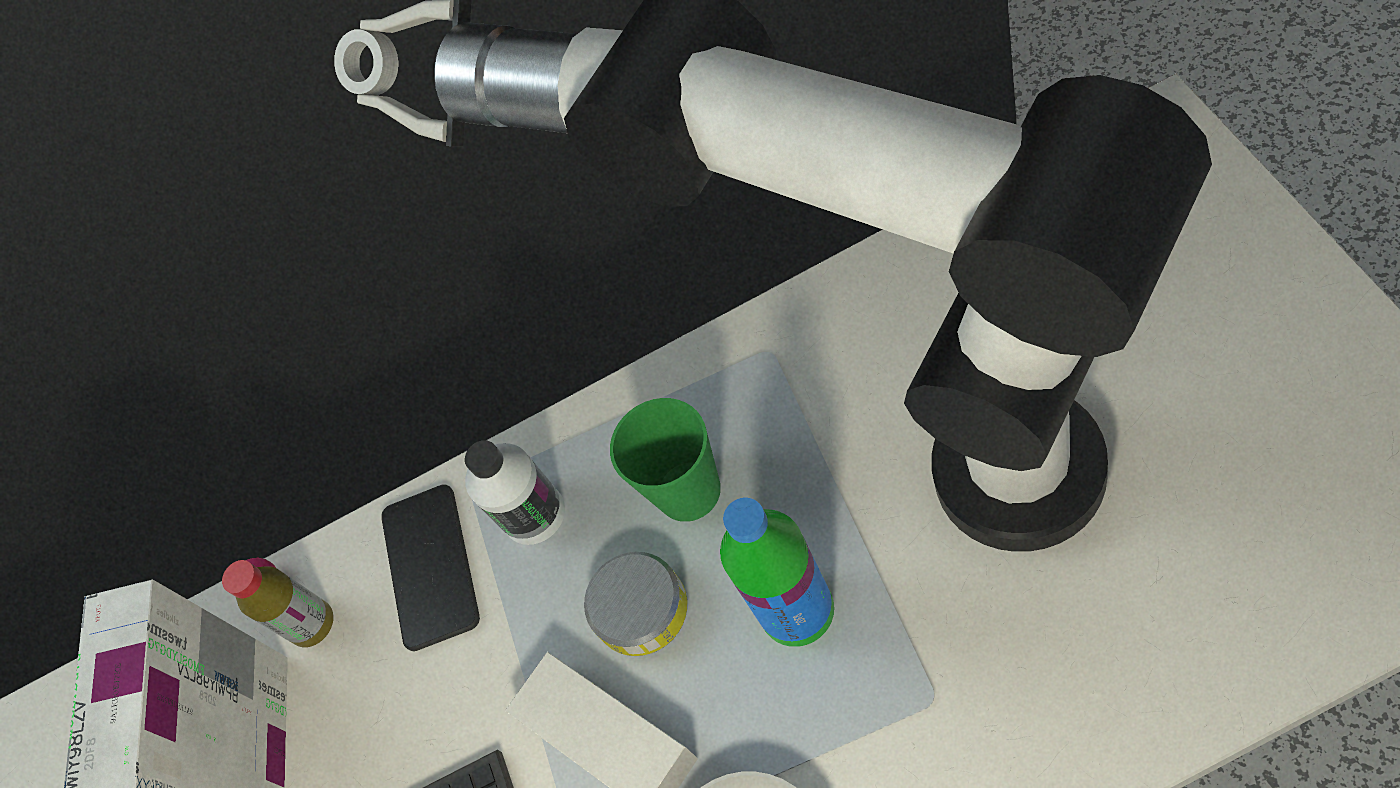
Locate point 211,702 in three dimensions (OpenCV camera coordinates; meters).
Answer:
(-0.401, 0.253, 1.082)

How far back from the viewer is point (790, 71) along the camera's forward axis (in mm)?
859

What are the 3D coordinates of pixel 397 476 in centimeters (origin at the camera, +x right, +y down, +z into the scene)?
(-43.1, 11.7, 187.8)

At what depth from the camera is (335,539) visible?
4.165ft

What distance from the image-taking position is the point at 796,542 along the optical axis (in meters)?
0.98

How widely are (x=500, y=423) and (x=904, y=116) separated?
1.18m

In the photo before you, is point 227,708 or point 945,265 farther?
point 945,265

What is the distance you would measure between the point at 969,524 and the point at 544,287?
78.1cm

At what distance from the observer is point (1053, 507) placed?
3.500 feet

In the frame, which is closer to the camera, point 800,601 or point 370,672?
point 800,601

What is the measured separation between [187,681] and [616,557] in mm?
360

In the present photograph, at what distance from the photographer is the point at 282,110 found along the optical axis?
1320 millimetres

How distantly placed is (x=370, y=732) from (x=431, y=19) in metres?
0.61

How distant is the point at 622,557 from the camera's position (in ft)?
3.74

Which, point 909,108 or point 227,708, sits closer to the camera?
point 909,108

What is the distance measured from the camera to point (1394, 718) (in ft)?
5.20

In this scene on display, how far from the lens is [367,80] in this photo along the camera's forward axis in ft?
3.48
